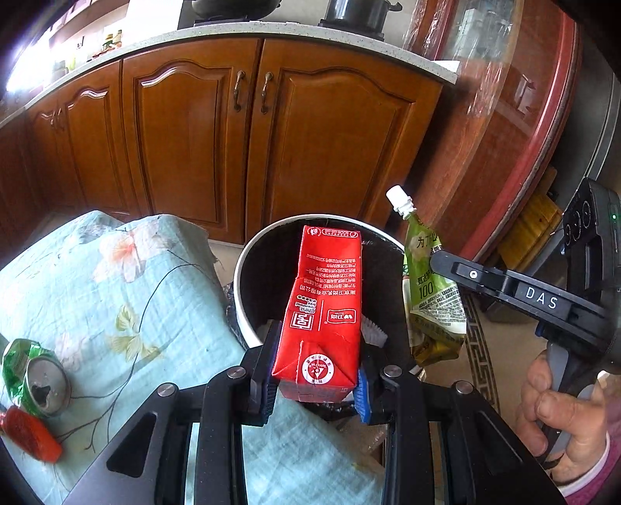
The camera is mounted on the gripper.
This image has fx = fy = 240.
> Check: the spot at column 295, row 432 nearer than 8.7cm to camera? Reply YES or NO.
NO.
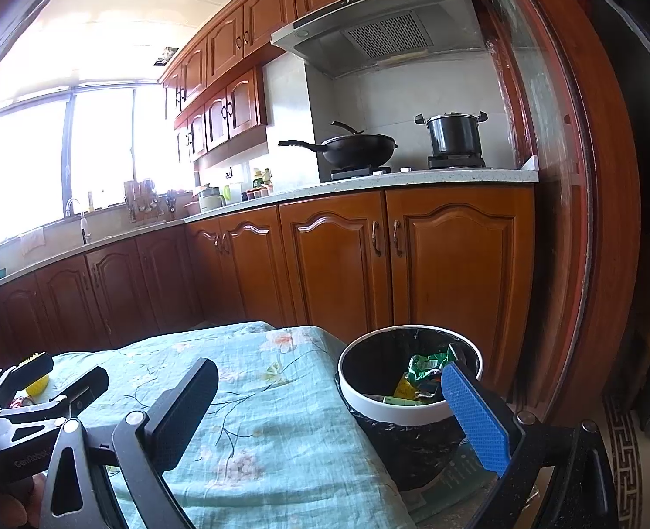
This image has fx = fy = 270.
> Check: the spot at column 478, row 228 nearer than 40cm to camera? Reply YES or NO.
NO.
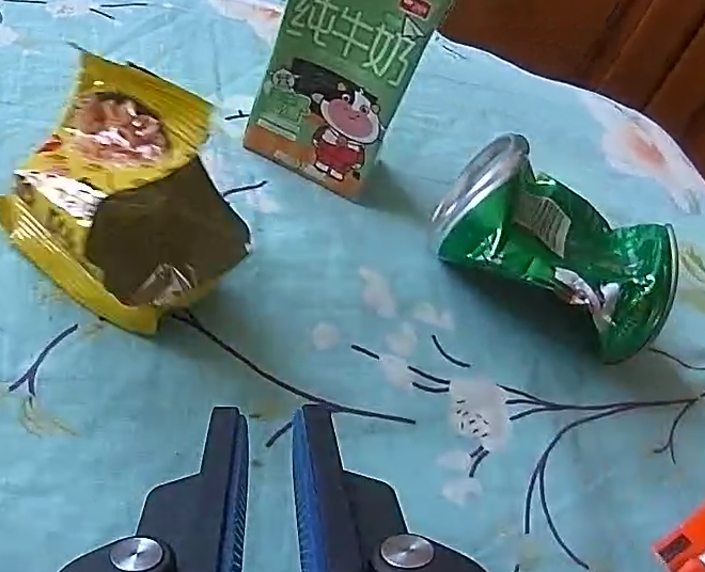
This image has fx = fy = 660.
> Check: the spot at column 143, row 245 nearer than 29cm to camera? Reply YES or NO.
YES.
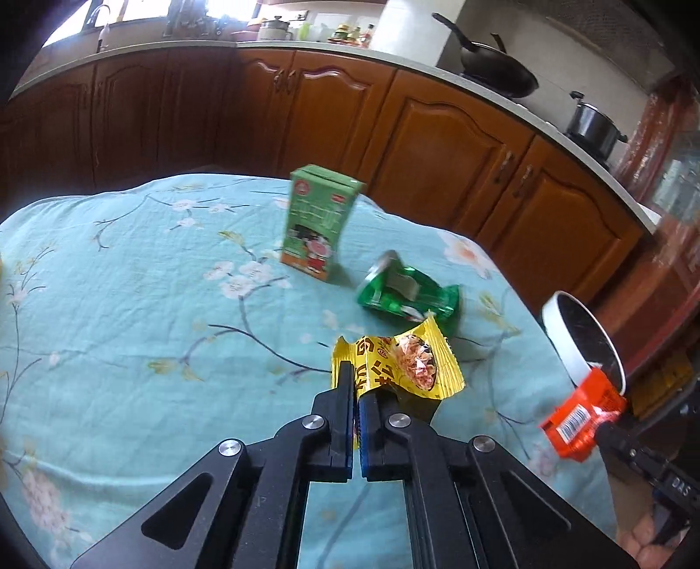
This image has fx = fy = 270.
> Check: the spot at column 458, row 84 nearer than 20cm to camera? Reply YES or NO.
NO.
